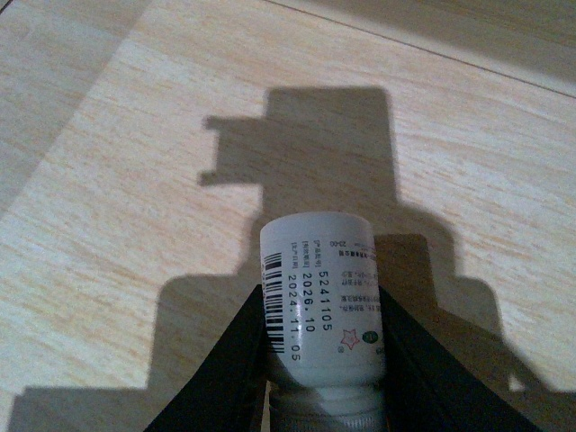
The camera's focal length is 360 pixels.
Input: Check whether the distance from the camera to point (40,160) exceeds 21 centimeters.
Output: No
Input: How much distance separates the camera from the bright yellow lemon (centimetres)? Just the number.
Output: No bright yellow lemon visible
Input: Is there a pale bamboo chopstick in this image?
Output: No
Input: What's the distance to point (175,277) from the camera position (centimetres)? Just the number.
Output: 11.2
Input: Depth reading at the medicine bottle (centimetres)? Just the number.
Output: 8.0
